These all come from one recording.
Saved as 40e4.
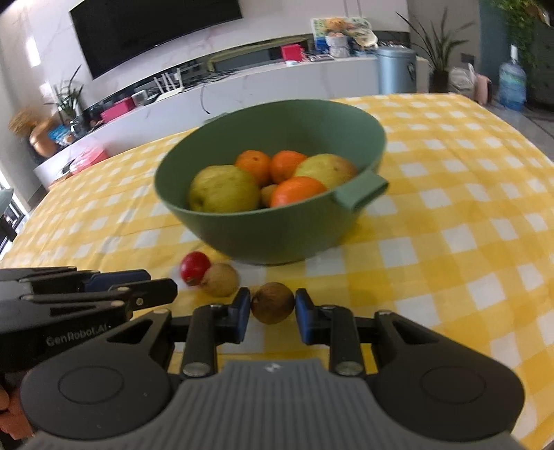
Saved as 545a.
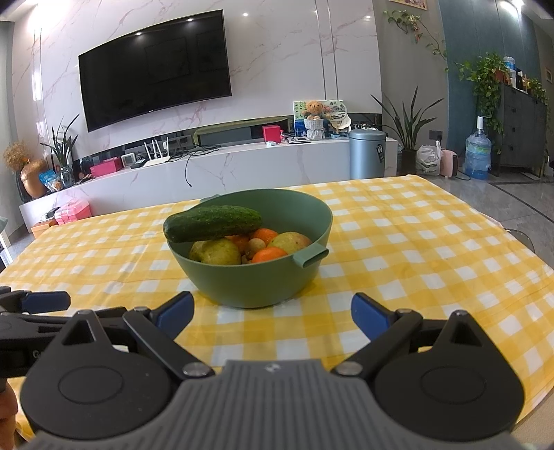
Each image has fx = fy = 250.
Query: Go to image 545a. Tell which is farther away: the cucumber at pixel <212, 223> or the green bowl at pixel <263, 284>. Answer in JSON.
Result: {"answer": "cucumber"}
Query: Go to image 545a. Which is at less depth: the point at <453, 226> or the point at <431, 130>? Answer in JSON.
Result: {"answer": "point at <453, 226>"}
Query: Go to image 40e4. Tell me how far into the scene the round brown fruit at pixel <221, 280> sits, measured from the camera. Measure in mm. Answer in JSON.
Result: {"answer_mm": 187}
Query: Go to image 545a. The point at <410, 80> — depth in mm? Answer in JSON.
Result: {"answer_mm": 1691}
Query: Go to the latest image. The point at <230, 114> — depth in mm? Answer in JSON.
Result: {"answer_mm": 1762}
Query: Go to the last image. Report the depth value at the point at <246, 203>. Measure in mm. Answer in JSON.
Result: {"answer_mm": 385}
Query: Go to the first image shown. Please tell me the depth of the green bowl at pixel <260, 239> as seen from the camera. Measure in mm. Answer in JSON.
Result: {"answer_mm": 158}
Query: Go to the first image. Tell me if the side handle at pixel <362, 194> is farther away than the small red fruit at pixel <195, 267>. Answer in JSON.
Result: {"answer": false}
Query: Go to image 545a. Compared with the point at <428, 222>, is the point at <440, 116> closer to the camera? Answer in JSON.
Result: {"answer": false}
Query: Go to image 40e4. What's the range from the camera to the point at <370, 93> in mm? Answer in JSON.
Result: {"answer_mm": 1429}
